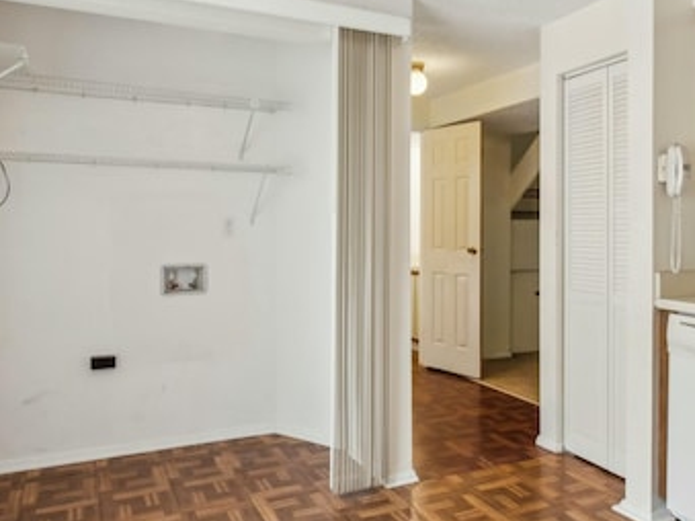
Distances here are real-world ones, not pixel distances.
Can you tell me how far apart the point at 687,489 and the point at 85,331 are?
118 inches

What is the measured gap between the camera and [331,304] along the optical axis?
323 cm

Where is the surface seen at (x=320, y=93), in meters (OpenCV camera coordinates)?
(-0.15, -0.97, 3.45)

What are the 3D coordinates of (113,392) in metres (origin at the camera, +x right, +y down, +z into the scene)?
(-1.29, 0.73, 3.39)

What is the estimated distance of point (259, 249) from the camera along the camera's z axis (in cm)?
372

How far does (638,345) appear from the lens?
2689 millimetres

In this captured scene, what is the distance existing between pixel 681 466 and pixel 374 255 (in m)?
1.60

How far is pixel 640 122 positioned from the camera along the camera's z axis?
2.61 m

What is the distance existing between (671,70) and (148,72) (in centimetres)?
269

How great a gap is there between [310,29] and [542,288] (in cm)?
198

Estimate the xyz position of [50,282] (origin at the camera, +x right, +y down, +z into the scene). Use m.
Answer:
(-1.58, 0.11, 3.24)

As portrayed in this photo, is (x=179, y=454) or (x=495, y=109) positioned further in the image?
(x=495, y=109)

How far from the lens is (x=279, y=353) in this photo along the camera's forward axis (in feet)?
12.3

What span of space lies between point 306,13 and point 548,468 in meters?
2.61

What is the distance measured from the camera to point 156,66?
342 cm

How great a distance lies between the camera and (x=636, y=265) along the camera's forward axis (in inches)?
106

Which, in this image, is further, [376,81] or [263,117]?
[263,117]

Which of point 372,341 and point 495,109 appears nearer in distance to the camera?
point 372,341

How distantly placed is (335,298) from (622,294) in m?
1.49

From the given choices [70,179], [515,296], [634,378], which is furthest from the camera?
[515,296]

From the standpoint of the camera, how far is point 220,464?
328 cm

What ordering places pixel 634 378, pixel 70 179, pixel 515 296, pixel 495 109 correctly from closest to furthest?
pixel 634 378
pixel 70 179
pixel 495 109
pixel 515 296

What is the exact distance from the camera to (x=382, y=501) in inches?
112
